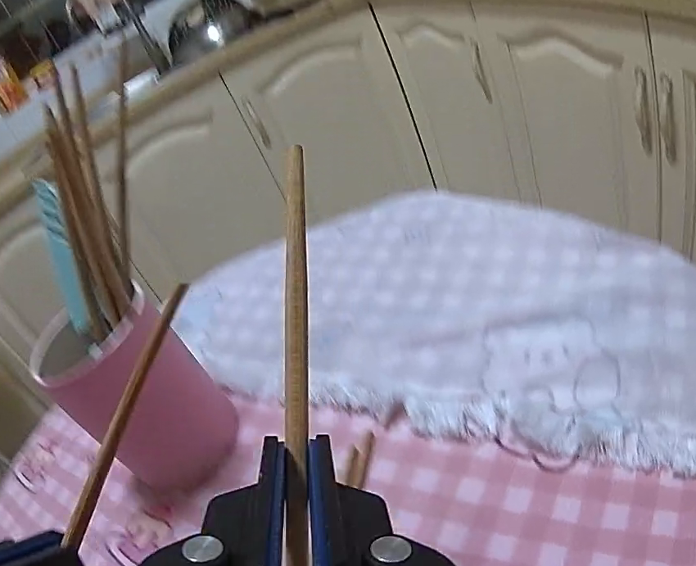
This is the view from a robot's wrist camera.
1. Checking: how far is the spot at pixel column 224, row 396 from my camera right now?
~31 cm
2. Checking: how far is the spot at pixel column 463, row 103 from my camera right now?
~112 cm
3. Checking: how far is the spot at pixel column 597, row 206 from my camera right now?
~89 cm
4. Checking: how far is the spot at pixel column 587, row 129 from my camera right now?
~79 cm
5. Checking: how far is the spot at pixel column 143, row 56 from my camera right now?
~147 cm
6. Checking: how far is the spot at pixel column 11, row 373 from my camera right now?
~118 cm
7. distance camera the spot at pixel column 159, row 111
~109 cm
